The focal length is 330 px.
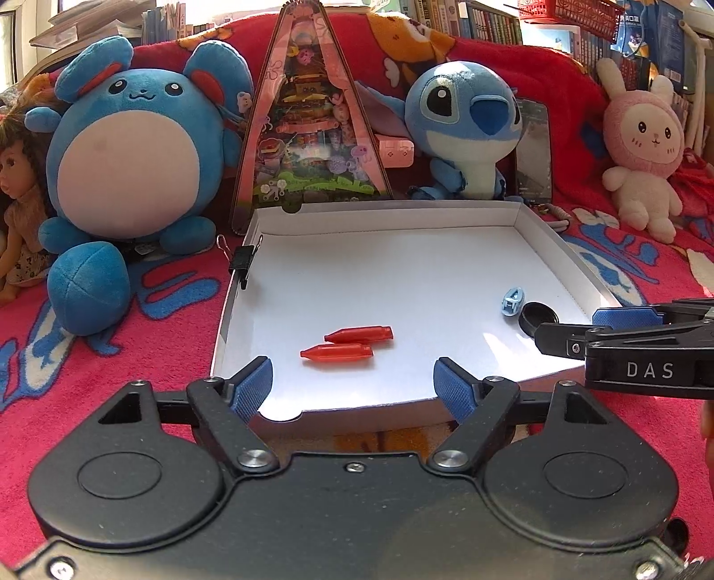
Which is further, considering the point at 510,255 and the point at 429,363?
the point at 510,255

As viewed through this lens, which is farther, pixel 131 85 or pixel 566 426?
pixel 131 85

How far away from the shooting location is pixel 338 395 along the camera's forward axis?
0.19m

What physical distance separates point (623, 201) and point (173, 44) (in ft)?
2.20

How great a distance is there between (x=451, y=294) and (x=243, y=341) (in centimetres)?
16.7

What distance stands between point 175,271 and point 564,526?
331mm

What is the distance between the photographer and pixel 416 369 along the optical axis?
209 mm

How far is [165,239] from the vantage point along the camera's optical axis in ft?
0.99

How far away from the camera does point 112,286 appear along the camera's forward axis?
0.699 feet

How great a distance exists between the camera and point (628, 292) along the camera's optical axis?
0.27 m

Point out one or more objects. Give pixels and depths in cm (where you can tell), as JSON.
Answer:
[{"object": "light blue hair clip", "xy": [511, 302], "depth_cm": 24.2}, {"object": "shallow white box lid", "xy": [401, 209], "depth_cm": 33.6}, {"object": "doll", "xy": [18, 209]}, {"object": "triangular pink toy box", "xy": [308, 128], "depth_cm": 30.6}, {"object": "black binder clip", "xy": [240, 263], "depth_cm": 23.9}, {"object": "black round lid", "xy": [538, 316], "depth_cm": 23.7}]

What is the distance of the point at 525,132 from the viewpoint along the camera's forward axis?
0.40 m

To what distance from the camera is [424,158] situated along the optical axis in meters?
0.36

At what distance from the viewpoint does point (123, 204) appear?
24.4 cm

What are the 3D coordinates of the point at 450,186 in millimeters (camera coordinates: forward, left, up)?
(349, -105, 105)

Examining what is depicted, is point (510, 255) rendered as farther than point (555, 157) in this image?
No

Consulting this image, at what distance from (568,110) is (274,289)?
0.51 m

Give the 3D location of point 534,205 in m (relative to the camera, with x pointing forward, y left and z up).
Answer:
(0.430, -0.264, 0.111)
